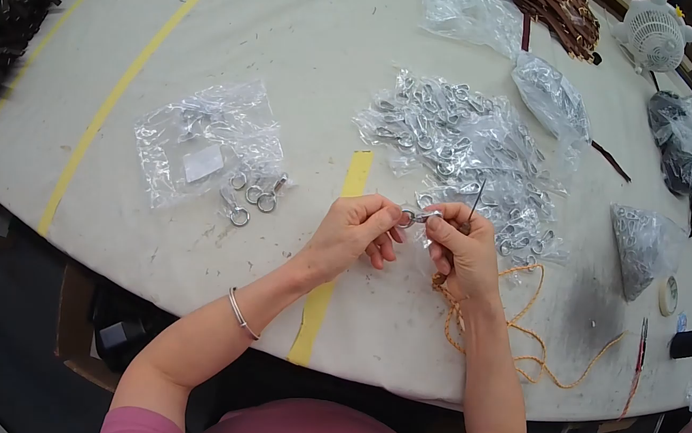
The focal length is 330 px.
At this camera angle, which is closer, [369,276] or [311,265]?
[311,265]

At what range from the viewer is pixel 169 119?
0.351 meters

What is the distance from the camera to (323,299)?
1.143ft

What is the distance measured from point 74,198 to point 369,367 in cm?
42.3

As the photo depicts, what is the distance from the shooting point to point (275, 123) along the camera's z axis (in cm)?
36.5

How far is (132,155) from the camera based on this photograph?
13.82 inches

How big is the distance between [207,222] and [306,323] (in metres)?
0.157

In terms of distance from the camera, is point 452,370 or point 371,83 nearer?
point 452,370

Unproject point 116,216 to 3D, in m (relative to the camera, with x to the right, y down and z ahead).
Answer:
(-0.277, 0.003, 0.326)

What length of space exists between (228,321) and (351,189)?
0.202 meters

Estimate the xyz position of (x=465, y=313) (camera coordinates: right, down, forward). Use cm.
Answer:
(12.7, 10.3, 32.0)

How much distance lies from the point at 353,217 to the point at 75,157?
0.390 metres

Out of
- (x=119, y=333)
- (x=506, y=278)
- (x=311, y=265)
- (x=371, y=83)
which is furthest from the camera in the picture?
(x=119, y=333)

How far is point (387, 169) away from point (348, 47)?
0.202 meters

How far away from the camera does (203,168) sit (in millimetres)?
358

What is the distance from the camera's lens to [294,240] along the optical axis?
360 millimetres

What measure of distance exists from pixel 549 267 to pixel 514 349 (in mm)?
128

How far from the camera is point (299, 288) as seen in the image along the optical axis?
29.3 cm

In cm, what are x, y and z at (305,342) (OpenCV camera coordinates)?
(-4.2, 13.5, 33.1)

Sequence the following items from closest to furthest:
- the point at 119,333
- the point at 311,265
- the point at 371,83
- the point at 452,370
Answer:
the point at 311,265 → the point at 452,370 → the point at 371,83 → the point at 119,333

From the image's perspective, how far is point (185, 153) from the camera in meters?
0.369

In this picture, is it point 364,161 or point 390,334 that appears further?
point 364,161

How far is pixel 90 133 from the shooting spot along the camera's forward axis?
34.7 centimetres
